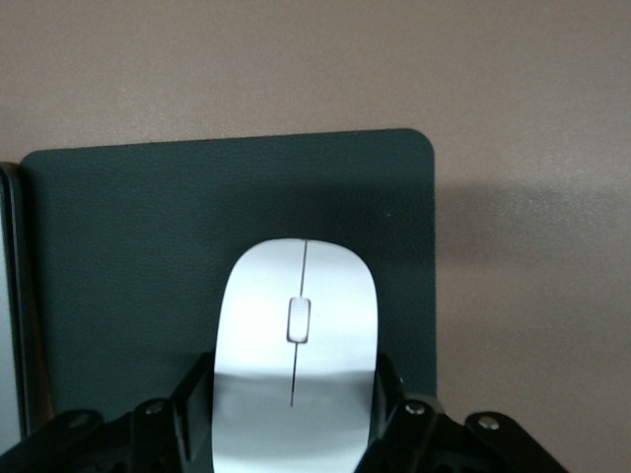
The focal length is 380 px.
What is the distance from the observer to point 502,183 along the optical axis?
0.149m

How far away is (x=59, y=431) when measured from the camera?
10.1 cm

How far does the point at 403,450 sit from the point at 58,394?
0.485 ft

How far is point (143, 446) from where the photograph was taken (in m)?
0.090

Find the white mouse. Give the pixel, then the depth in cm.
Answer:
[296, 325], 12.8 cm

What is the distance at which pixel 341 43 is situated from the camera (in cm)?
14.3

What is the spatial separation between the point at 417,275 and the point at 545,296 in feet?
0.176

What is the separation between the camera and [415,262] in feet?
0.498

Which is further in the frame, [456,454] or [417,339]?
[417,339]

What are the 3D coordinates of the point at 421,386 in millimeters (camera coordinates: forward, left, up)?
(158, -43, -61)

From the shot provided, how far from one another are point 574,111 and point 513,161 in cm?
2.9

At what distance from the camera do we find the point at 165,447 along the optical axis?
3.50 inches

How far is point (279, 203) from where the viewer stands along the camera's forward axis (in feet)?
0.489

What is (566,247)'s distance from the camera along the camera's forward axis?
0.498ft

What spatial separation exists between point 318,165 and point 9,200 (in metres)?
0.114

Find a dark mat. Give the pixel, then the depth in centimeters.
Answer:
(118, 256), 15.2 centimeters

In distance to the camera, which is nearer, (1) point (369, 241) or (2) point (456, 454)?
(2) point (456, 454)

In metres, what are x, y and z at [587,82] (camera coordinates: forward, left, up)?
(0.144, -0.102, 0.060)
